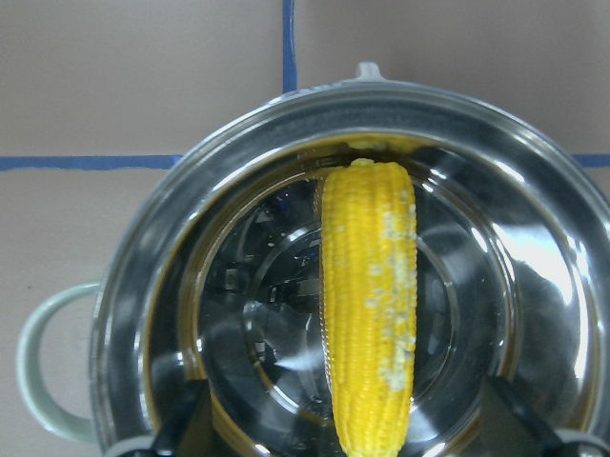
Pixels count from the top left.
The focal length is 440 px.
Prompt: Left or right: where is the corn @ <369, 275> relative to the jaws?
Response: Right.

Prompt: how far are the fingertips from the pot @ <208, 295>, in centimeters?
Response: approx 10.9 cm

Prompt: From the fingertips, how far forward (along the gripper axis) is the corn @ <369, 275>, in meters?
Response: 0.055 m in the pointing direction.

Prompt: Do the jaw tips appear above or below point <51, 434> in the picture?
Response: In the picture, the jaw tips are above point <51, 434>.

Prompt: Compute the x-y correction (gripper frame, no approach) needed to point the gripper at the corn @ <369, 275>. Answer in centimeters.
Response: Move the gripper 1.7 cm right and 3.0 cm up.

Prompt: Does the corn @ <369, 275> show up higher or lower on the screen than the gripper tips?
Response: The corn @ <369, 275> is higher in the picture.

